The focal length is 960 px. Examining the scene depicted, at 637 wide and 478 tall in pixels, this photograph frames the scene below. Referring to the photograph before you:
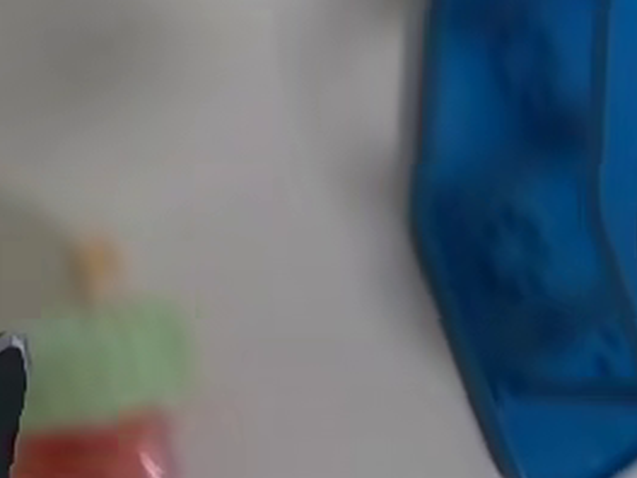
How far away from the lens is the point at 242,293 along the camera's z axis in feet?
0.497

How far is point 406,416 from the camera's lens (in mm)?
168

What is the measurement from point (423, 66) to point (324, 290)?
0.045m

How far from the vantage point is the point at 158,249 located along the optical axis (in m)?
0.144

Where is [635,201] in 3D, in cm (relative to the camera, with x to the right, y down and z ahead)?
(4.4, -0.5, 13.9)

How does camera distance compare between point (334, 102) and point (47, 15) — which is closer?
point (47, 15)

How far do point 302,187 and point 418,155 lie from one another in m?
0.024

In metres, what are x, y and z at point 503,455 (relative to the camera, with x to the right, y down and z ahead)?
(0.033, 0.039, 0.176)

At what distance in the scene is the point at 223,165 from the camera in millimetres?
152

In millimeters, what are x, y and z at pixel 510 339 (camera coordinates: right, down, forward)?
(34, 18, 175)

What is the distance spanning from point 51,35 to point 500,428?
10.1 centimetres

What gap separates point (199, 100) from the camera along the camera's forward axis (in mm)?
150

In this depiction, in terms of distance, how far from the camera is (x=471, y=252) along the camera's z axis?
173 mm

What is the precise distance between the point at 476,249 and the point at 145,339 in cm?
6.3

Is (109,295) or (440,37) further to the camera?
(440,37)

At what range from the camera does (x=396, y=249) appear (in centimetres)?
16.9

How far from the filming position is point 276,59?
0.518 feet

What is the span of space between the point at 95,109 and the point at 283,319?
44 mm

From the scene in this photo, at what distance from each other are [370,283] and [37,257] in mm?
58

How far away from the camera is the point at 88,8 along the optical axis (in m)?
0.140
